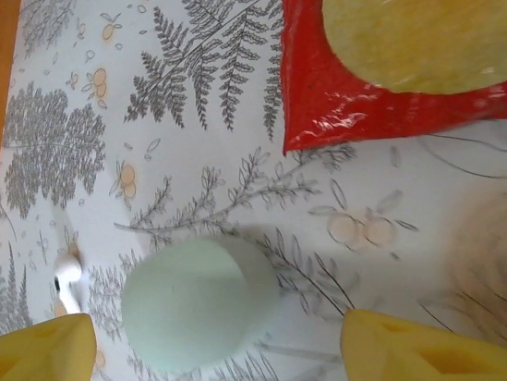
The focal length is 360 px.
Query: With the red packet as the reference, is the mint-green oval charging case at 198,302 to its left or right in the image?
(a) left
(b) right
Result: a
Query: which way does the red packet move in the image to get to the mint-green oval charging case at 198,302, up or down?
(a) up
(b) down
Result: b
Query: Is the 0.9 in finger gap too small to fit the mint-green oval charging case at 198,302?
(a) Yes
(b) No
Result: a
